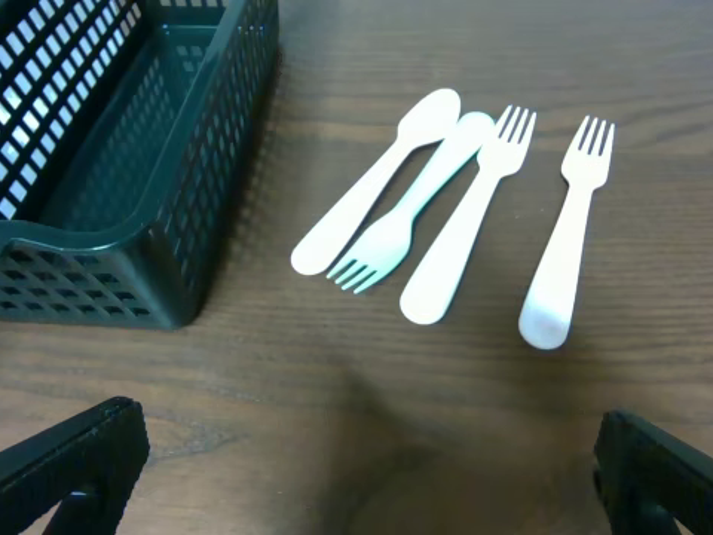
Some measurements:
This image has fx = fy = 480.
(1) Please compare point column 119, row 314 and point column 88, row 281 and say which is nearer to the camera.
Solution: Point column 88, row 281.
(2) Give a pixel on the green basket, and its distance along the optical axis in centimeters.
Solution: column 75, row 164, 28.9 cm
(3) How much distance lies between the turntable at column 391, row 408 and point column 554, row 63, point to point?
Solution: The camera can't see the turntable from here.
